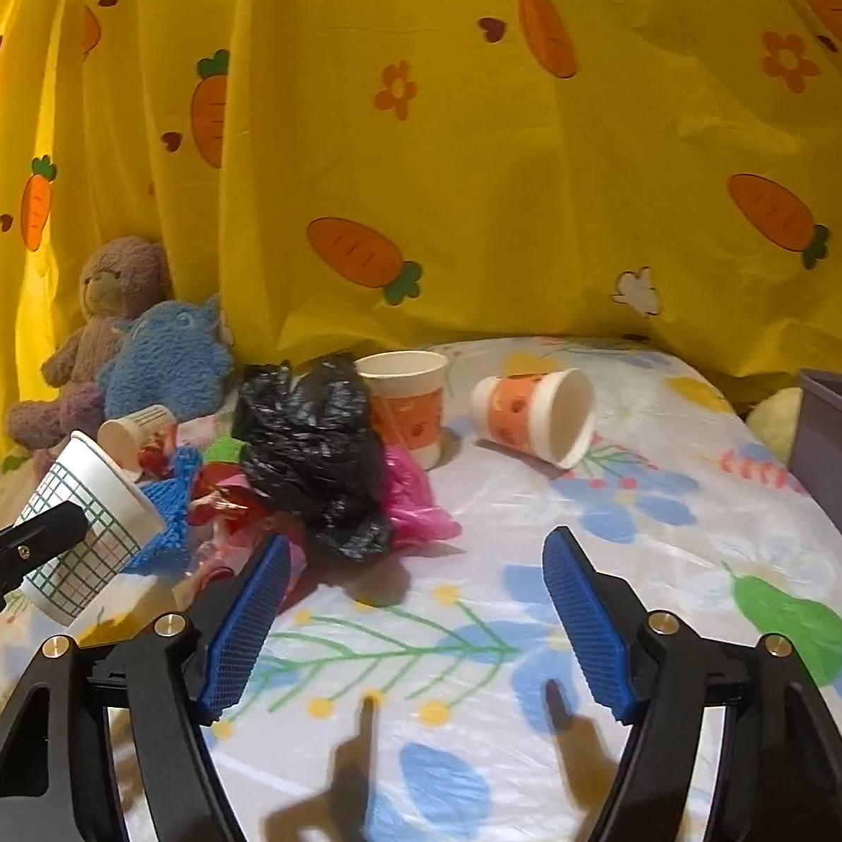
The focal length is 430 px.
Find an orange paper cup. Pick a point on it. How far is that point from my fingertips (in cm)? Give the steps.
Where the fingertips would meet: pixel (418, 549), depth ~ 12.9 cm
Orange paper cup: pixel (540, 416), depth ~ 27.9 cm
Ahead = object depth - fingertip depth = 27.9 - 12.9 = 15.0 cm
Right of the fingertips ~ 8.3 cm
Down from the fingertips ~ -4.6 cm
Distance = sqrt(ahead**2 + right**2 + down**2) = sqrt(15.0**2 + 8.3**2 + (-4.6)**2) = 17.7 cm
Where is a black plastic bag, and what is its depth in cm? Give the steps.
Location: (313, 454)
Edges: (243, 470), (383, 454)
Size in the image = sqrt((383 - 243)**2 + (470 - 454)**2) = 141 px
True size ~ 7.3 cm
Distance from the camera = focal length * true size / size in the image = 430 * 7.3 / 141 = 22.3 cm
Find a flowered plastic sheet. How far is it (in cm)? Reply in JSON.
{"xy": [478, 758], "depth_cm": 13.2}
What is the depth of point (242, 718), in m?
0.155
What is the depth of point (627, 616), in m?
0.075
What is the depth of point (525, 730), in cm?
14.0
